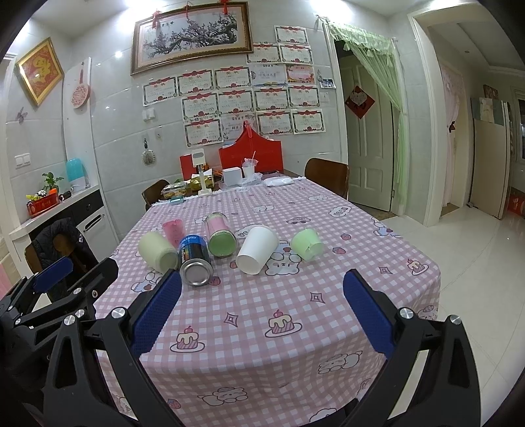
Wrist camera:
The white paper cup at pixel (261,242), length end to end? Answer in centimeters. 10.5 centimeters.
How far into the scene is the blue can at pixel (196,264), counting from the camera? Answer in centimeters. 34.6 centimeters.
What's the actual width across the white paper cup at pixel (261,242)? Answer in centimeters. 5.9 centimeters.
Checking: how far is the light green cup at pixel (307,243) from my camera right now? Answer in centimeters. 38.6 centimeters.
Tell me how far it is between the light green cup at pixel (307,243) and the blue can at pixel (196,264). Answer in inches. 8.4 inches.
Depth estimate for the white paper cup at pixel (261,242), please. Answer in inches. 15.7 inches.
